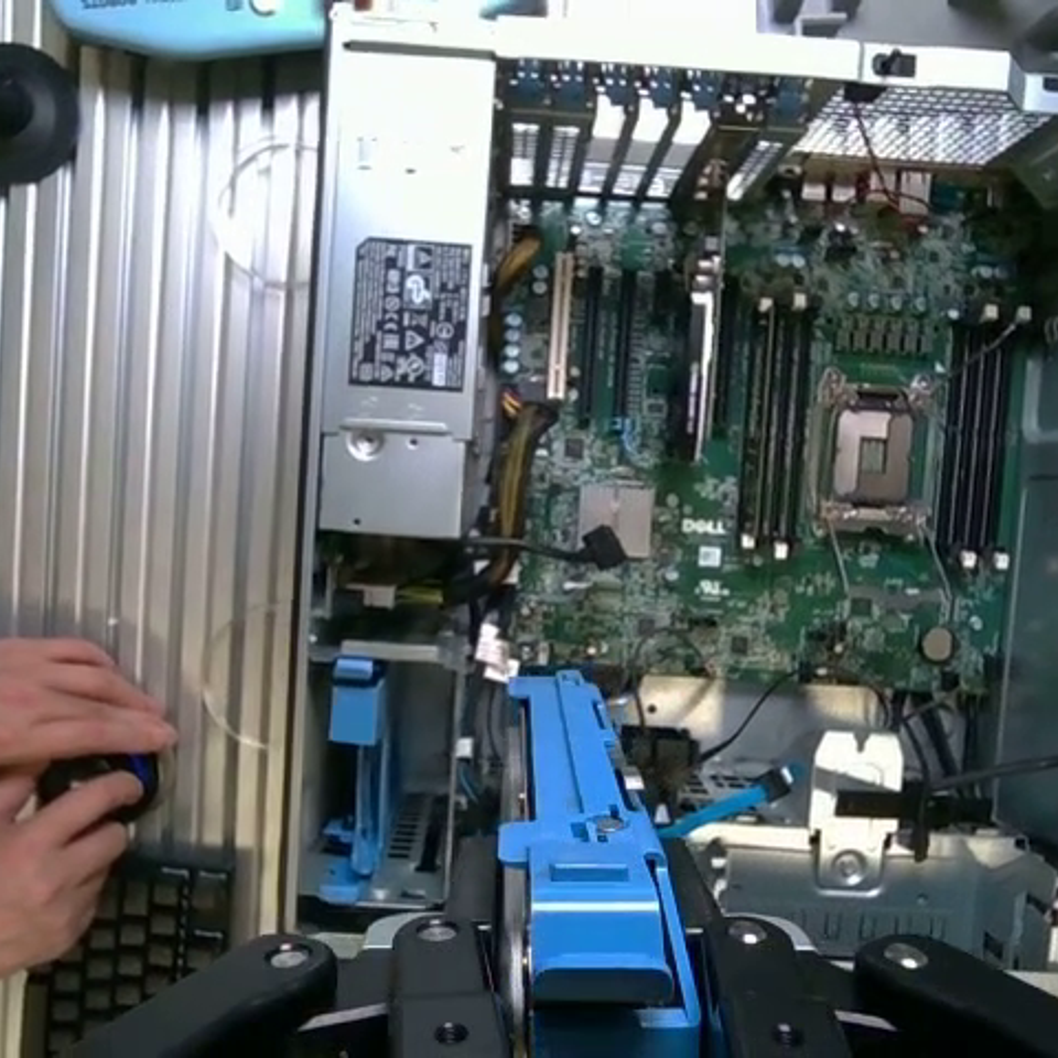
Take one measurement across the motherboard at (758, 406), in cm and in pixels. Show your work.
Physical size ≈ 29.6 cm
Endpoints: (746, 676), (768, 194)
Size in pixels = √((768 − 746)² + (676 − 194)²) = 483 px
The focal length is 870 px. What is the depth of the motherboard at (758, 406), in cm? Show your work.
Depth = focal length × physical size ÷ size in pixels = 870 × 29.6 ÷ 483 = 53.3 cm
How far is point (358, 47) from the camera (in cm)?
37.0
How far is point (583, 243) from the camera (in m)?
0.526
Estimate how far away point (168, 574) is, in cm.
55.9
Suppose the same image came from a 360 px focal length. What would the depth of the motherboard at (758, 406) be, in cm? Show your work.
Depth = focal length × physical size ÷ size in pixels = 360 × 29.6 ÷ 483 = 22.1 cm
